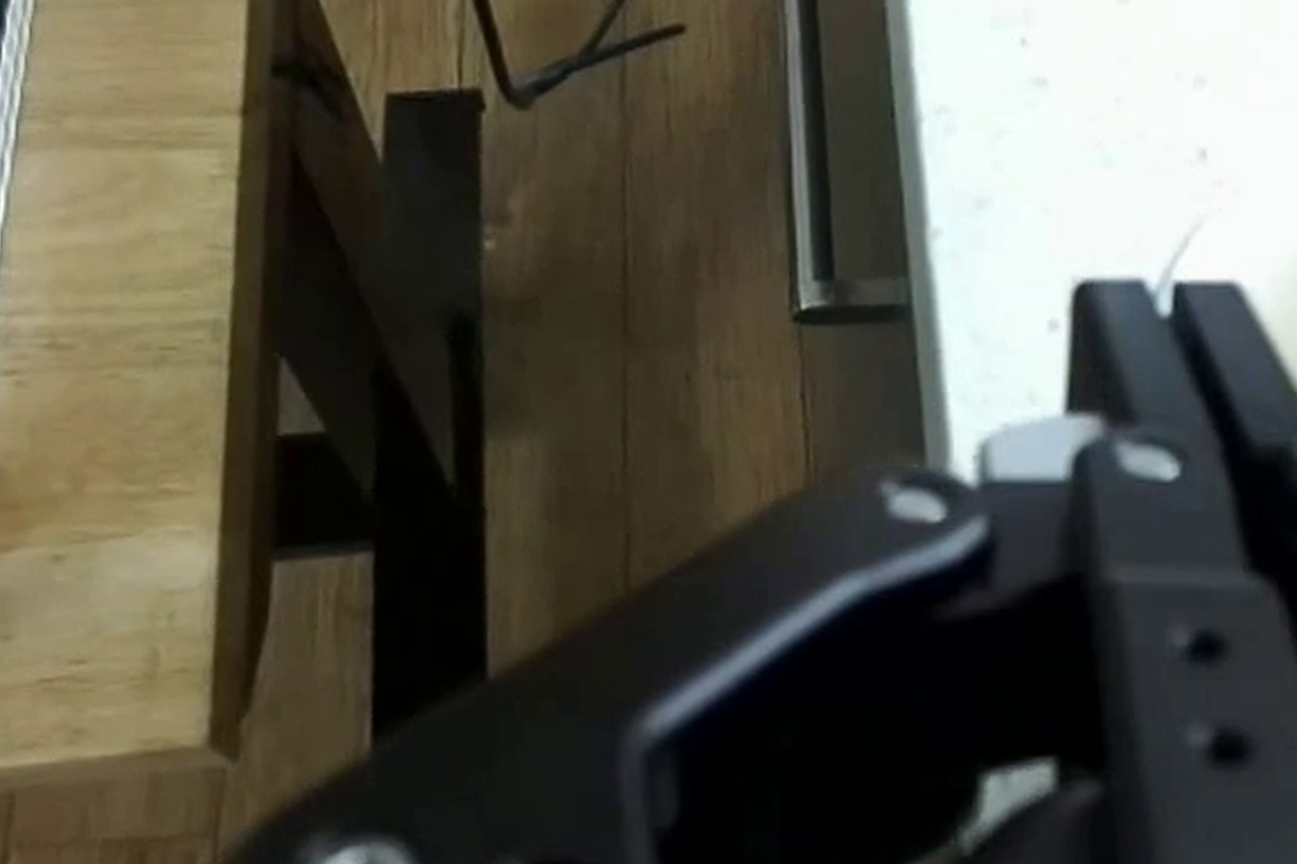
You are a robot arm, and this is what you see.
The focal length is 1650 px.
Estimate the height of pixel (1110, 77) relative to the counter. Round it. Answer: 0.00 m
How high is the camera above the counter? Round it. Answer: 0.28 m
